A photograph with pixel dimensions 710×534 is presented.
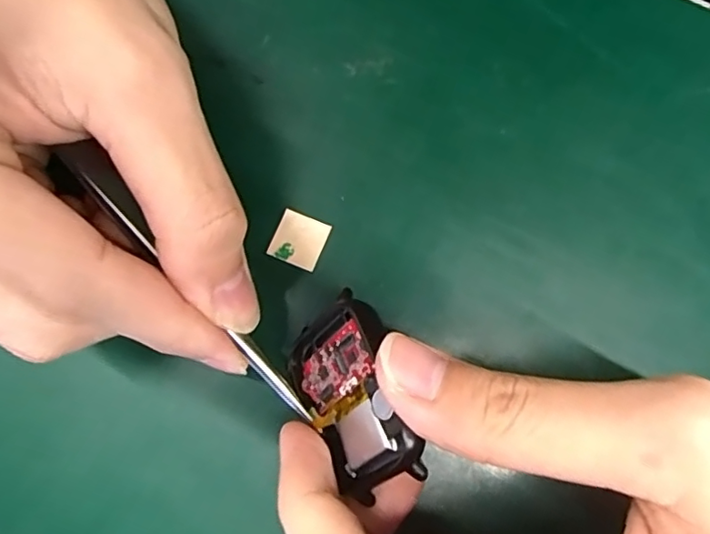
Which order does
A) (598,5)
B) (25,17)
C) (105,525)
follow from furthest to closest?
(598,5) > (105,525) > (25,17)

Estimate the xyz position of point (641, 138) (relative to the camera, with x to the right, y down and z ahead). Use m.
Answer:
(0.089, -0.040, 0.174)

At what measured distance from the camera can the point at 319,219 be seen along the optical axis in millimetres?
176

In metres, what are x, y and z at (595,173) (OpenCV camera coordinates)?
(0.075, -0.029, 0.174)

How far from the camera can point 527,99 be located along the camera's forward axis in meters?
0.179

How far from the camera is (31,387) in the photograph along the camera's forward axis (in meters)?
0.174

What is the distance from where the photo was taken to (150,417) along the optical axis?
0.559 feet

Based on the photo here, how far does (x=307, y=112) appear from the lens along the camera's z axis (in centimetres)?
18.2

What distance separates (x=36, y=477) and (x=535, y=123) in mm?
182

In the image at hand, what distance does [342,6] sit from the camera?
0.616 feet

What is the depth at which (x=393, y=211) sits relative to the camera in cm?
17.6

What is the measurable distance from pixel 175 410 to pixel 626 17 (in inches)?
7.46

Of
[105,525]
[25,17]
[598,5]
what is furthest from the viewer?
[598,5]

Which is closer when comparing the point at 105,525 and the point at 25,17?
the point at 25,17

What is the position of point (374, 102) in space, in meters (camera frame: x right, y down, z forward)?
(0.006, -0.053, 0.180)

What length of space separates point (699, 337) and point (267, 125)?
14.5 cm

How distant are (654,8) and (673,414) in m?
0.141

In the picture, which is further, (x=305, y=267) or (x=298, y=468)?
(x=305, y=267)

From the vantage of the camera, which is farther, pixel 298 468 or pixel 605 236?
pixel 605 236

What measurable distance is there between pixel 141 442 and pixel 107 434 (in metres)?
0.010

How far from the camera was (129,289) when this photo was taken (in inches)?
5.04

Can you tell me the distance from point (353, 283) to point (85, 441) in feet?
0.295

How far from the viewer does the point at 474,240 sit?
0.568ft
